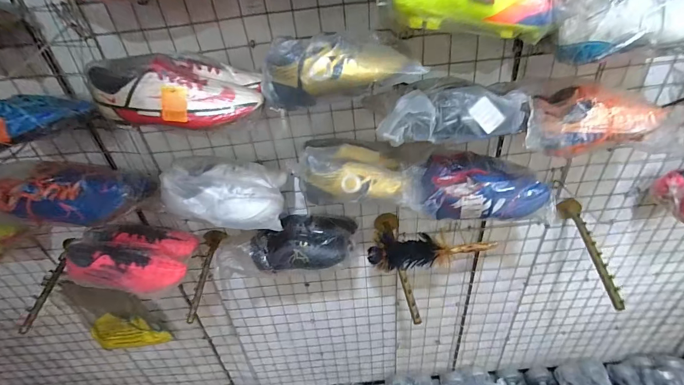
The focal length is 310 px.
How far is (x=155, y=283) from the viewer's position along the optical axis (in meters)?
0.717

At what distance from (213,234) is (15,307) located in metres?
0.843

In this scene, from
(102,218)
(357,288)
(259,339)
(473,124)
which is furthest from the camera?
(259,339)

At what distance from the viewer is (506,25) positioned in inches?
17.35

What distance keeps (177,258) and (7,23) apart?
0.538 metres

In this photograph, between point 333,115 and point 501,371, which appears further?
point 501,371

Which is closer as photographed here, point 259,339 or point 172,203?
point 172,203

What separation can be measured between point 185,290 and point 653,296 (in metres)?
1.667

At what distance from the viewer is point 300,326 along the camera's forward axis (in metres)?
1.177

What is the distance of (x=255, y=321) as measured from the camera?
113.9 cm

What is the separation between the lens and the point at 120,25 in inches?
23.49

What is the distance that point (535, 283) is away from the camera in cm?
107.9

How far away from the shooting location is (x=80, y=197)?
1.992 ft

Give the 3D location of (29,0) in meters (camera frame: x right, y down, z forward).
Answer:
(-0.563, -0.346, 0.562)

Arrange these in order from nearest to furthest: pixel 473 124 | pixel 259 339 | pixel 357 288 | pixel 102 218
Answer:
pixel 473 124 → pixel 102 218 → pixel 357 288 → pixel 259 339

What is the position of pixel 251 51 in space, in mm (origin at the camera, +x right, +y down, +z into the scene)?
(-185, -289, 638)

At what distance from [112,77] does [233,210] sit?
0.984 ft

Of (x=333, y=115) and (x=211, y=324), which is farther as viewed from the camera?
(x=211, y=324)

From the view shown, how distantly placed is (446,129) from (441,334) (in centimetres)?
96.5

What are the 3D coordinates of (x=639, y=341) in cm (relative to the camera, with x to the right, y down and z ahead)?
(124.1, 62.1, 130.1)

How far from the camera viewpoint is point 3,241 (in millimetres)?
798

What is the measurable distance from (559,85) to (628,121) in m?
0.160

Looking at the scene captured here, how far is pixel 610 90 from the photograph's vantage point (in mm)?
701
